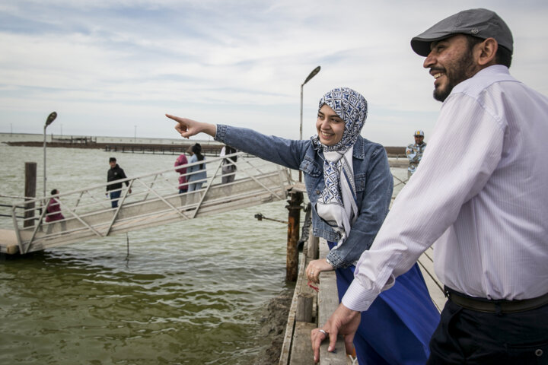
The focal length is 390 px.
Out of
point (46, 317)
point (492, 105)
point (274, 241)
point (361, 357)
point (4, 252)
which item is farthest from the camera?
point (274, 241)

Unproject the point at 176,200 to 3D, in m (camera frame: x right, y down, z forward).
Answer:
(-2.54, 0.46, 10.25)

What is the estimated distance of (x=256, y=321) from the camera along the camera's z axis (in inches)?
312

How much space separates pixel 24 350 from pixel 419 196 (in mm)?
7530

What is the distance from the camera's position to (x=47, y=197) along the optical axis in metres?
10.1

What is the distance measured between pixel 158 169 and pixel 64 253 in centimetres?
3848

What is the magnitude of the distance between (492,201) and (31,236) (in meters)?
12.2

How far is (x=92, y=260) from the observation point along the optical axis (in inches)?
453

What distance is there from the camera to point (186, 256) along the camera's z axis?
12.1 m

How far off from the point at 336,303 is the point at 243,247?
37.3 ft

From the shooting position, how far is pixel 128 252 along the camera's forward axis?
12172 millimetres

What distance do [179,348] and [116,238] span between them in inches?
323

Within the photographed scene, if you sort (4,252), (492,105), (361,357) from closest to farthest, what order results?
(492,105)
(361,357)
(4,252)

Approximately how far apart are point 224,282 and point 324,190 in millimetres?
8322

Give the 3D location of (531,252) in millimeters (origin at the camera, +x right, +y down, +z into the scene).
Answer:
(785, 214, 1203)

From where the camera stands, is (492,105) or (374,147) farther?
(374,147)

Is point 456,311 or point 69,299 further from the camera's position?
point 69,299

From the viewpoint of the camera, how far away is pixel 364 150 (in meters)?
2.28

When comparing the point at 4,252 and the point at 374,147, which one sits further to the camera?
the point at 4,252

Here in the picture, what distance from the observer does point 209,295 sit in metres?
9.17

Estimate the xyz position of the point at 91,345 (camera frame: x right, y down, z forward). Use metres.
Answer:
(-3.14, 2.82, 6.81)

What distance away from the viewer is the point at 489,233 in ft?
4.04

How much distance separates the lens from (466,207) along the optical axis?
1.28 meters
